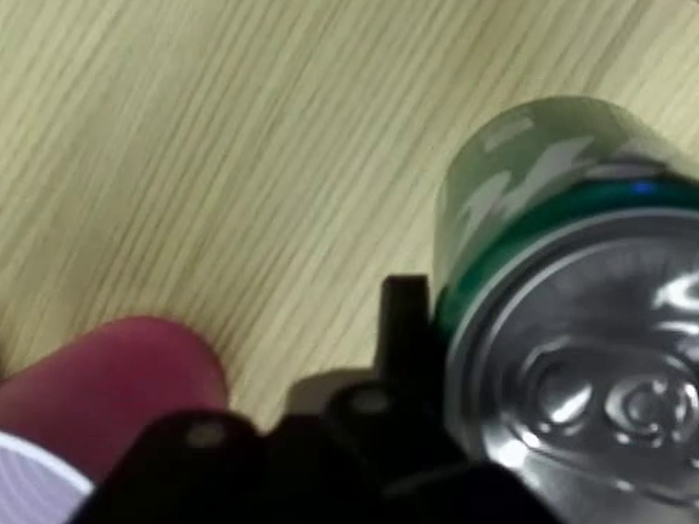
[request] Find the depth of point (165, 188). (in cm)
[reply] about 35.3 cm
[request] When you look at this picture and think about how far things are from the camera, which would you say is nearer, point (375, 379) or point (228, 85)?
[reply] point (375, 379)
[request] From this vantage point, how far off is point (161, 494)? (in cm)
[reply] about 10.8 cm
